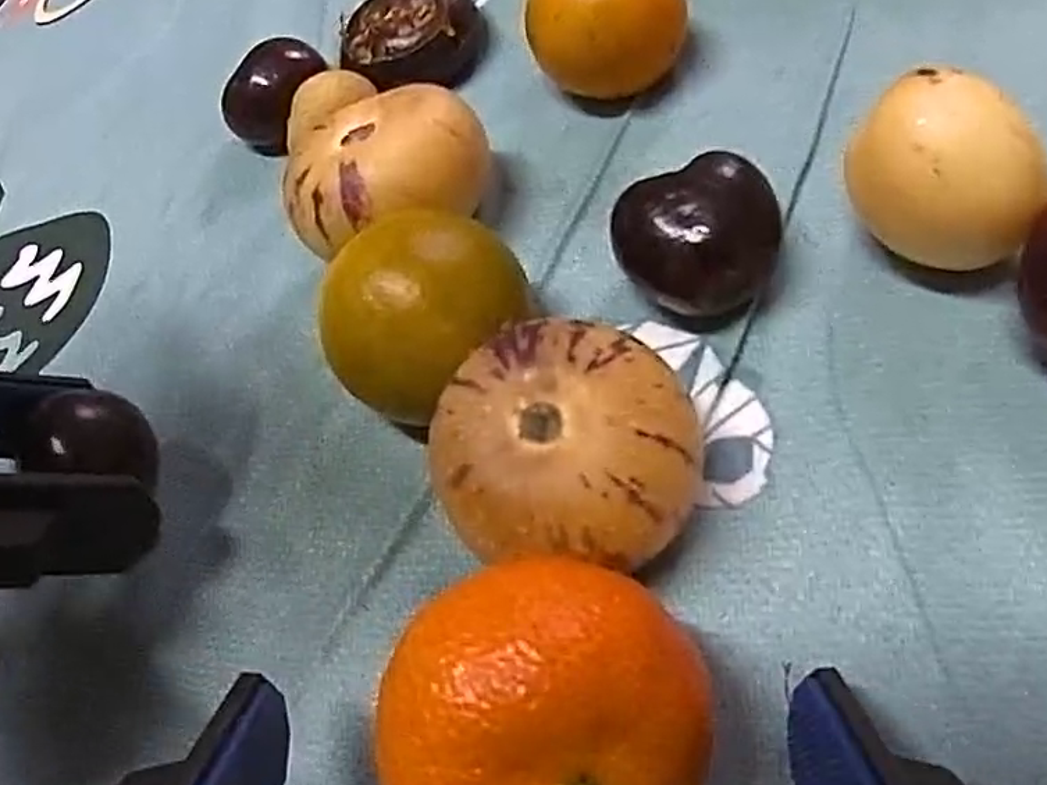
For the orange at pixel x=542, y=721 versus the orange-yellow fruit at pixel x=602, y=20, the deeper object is the orange-yellow fruit.
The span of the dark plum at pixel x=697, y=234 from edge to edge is 3.0 cm.
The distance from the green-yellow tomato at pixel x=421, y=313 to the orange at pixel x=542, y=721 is 7.3 cm.
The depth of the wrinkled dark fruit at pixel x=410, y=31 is 20.2 cm.
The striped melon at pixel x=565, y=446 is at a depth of 11.8 cm.
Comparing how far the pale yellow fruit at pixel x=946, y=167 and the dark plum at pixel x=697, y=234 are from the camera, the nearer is the pale yellow fruit.
